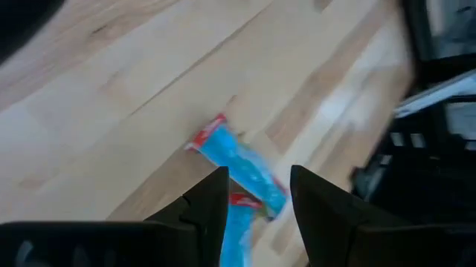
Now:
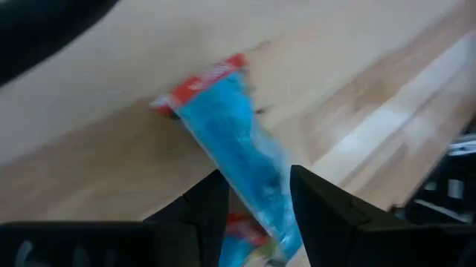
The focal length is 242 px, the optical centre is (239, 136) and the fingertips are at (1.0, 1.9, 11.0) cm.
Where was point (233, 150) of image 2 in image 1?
[229, 162]
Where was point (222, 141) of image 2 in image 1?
[223, 159]
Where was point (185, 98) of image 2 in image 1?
[201, 143]
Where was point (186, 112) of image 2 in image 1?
[203, 149]
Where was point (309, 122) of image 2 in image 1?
[274, 129]
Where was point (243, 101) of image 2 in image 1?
[229, 138]
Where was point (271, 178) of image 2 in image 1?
[254, 170]
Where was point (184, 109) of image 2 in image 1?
[202, 148]
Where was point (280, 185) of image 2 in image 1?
[261, 173]
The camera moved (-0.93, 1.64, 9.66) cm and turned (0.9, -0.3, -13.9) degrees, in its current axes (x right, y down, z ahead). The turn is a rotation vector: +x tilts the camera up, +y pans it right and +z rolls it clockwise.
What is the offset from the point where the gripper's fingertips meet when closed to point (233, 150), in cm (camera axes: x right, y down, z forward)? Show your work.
Match in image 1: (229, 162)
Lens distortion: small
Corrected for the turn = (229, 162) rotated by (-0.9, 0.3, 13.9) degrees = (224, 163)
Disparity in y = 163 - 150 = 13 px
Pixels from centre = 163 - 136 = 27 px
Depth = (focal length × move down - pixels from centre × move ahead) / disparity = (242 × 1.64 - 27 × 9.66) / 13 = (396.88 - 260.82) / 13 = 136.06 / 13 = 10.5 cm
Right of the camera = (x - centre x) × depth / focal length = (233 - 239) × 10.5 / 242 = -0.3 cm
Down from the camera = (y - centre y) × depth / focal length = (150 - 136) × 10.5 / 242 = 0.6 cm
From the fingertips = (right, down, depth) - fingertips = (-0.3, 0.6, 10.5) - (1.0, 1.9, 11.0) = (-1.3, -1.3, -0.5) cm
Between the fingers? maybe
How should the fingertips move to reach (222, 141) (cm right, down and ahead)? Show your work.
Match in image 1: (223, 159)
Lens distortion: small, but the point shifts too little to triangulate reliably
Depth ≈ 9.5 cm
Right of the camera = (x - centre x) × depth / focal length = (222 - 239) × 9.5 / 242 = -0.7 cm
Down from the camera = (y - centre y) × depth / focal length = (141 - 136) × 9.5 / 242 = 0.2 cm
From the fingertips = (right, down, depth) - fingertips = (-0.7, 0.2, 9.5) - (1.0, 1.9, 11.0) = (-1.7, -1.7, -1.5) cm
Between the fingers? no
